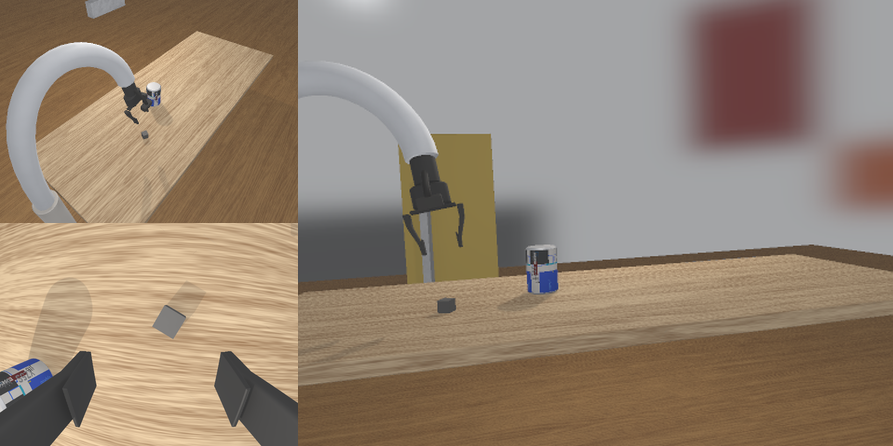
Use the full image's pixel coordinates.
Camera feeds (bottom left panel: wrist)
What depth does the camera see the can at (11, 385) at? In cm, please. Round it. Say it as you would aloud.
Answer:
Eighteen centimetres
I'd like to know the distance between the cube at (169, 321) and the can at (11, 385). In cm, please. Round it. Say it as you would aloud.
Answer:
Twenty-one centimetres
how far away is point (286, 380) from the camera in this shot
In cm, please. Round it. Say it as you would aloud.
Answer:
Nineteen centimetres
Work out how far the cube at (169, 321) is from the camera's viewpoint. In cm, please. Round it. Say it as you would aloud.
Answer:
Nineteen centimetres
Which sits in front relative to the camera, point (87, 441) or point (91, 232)?
Answer:
Point (91, 232)
Pick the farther one: point (22, 331) or point (87, 286).
Answer:
Point (22, 331)
What's the range from the camera to point (148, 408)? In cm, please. Round it. Say it as you would aloud.
Answer:
Twenty-four centimetres
Measure point (91, 232) to point (148, 408), straight line. In cm, please. Round it. Say it as you would aloud.
Answer:
Twenty-five centimetres
